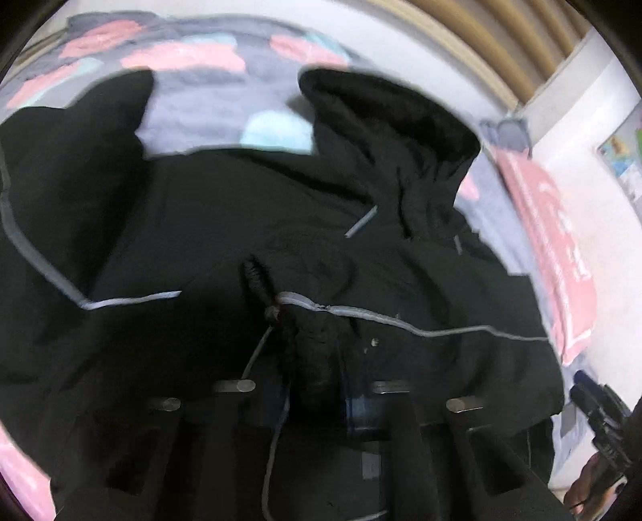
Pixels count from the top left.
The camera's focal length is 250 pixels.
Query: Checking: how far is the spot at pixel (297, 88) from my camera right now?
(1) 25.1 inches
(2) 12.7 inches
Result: (2)
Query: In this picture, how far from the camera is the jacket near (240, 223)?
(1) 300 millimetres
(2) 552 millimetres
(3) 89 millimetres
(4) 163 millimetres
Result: (4)
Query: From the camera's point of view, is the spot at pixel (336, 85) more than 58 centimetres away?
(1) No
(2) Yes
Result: (1)
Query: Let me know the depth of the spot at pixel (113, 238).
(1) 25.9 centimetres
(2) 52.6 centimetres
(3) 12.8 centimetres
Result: (3)
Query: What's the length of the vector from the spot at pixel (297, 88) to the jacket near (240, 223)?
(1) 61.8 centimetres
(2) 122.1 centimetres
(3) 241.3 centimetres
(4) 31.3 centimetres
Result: (4)
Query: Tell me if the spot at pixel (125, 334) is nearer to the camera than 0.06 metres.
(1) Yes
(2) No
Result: (2)
